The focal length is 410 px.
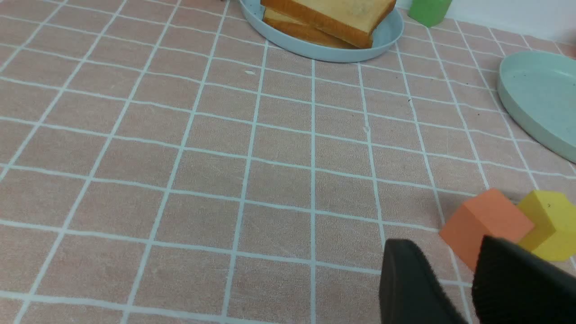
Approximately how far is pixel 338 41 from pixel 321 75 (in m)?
0.052

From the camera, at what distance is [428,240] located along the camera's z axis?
0.286 metres

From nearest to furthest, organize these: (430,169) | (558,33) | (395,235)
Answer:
1. (395,235)
2. (430,169)
3. (558,33)

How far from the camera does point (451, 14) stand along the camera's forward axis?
1.785 ft

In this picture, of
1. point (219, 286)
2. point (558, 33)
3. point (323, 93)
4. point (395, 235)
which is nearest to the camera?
point (219, 286)

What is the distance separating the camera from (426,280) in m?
0.094

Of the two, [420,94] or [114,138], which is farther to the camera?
[420,94]

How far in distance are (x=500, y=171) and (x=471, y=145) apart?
0.035m

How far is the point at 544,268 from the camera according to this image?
0.326ft

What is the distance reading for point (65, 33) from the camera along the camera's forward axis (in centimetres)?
36.4

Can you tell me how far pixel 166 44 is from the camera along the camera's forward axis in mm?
385

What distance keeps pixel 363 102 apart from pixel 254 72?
108mm

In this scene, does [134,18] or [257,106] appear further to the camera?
[134,18]

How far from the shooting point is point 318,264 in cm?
25.5

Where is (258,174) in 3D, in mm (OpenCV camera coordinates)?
(-24, 6, 297)

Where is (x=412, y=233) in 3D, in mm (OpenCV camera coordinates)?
(86, 47, 288)

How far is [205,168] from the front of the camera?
0.290m

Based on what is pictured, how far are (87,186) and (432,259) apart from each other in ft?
0.758

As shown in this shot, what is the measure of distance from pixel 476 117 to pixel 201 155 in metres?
0.274

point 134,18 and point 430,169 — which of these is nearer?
point 430,169

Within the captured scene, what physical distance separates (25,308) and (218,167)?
14.0cm

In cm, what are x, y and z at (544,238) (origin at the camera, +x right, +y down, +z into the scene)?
(16.8, 4.8, 27.1)

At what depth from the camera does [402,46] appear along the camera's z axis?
0.478 m
